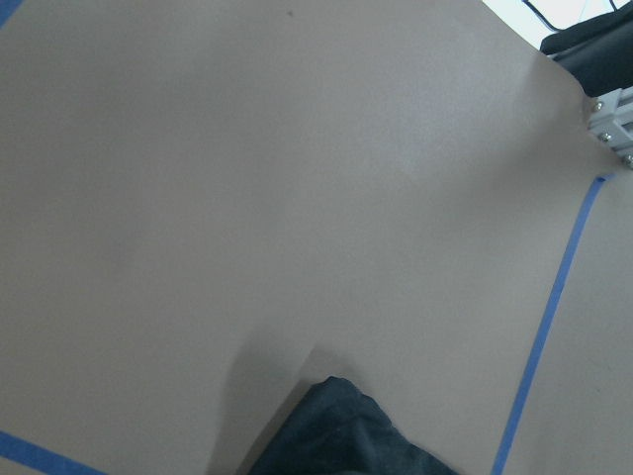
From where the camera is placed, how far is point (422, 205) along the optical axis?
0.316 m

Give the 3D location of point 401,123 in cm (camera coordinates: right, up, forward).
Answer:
(5.8, 8.1, 31.8)

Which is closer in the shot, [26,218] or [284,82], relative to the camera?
[26,218]

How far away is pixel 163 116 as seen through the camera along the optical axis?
0.846 feet

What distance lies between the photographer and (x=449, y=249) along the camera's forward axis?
1.051 feet

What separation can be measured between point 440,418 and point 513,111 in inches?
9.30

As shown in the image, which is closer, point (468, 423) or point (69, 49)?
point (69, 49)

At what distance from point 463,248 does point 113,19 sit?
26.1 centimetres

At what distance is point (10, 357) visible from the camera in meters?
0.220

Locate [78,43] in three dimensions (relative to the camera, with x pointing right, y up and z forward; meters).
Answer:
(-0.127, 0.105, 0.244)

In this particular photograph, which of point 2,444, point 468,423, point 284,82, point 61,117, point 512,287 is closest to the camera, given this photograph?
point 2,444

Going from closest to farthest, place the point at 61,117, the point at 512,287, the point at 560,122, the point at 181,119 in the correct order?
the point at 61,117 → the point at 181,119 → the point at 512,287 → the point at 560,122

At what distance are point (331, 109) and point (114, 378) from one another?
203 mm

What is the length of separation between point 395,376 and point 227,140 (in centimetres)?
17.9

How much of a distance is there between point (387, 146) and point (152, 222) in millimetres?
159

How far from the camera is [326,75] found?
0.299m

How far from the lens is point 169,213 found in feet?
0.835

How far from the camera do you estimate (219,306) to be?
259 mm

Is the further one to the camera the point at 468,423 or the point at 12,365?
the point at 468,423

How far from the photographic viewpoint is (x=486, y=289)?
330 millimetres

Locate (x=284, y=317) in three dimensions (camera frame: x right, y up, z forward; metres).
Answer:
(-0.019, -0.045, 0.271)

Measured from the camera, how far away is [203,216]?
0.857 ft

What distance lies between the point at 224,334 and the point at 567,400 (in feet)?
0.884
